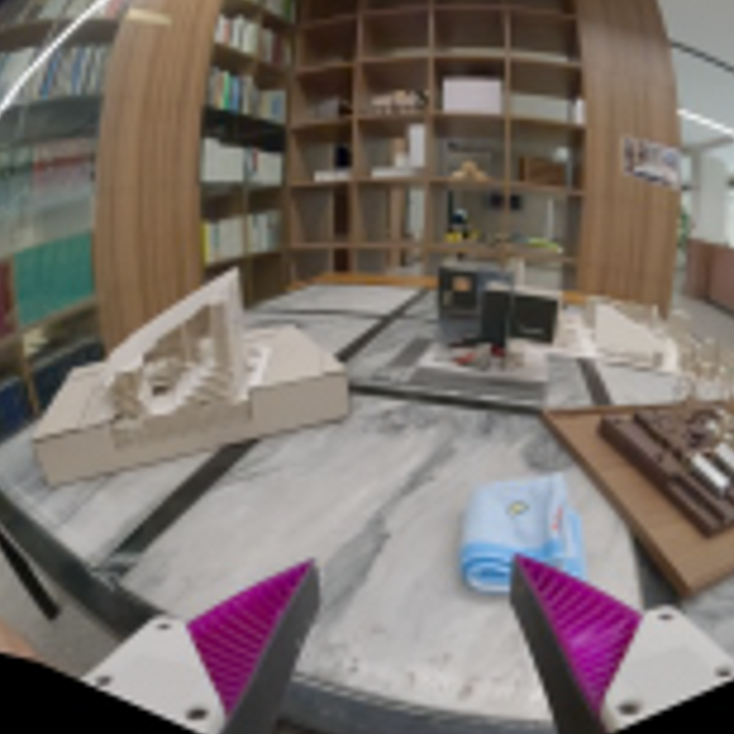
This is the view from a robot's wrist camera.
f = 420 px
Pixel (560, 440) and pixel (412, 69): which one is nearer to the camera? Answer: pixel (560, 440)
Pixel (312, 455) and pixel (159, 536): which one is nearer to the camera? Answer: pixel (159, 536)
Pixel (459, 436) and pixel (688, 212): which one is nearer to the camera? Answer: pixel (459, 436)
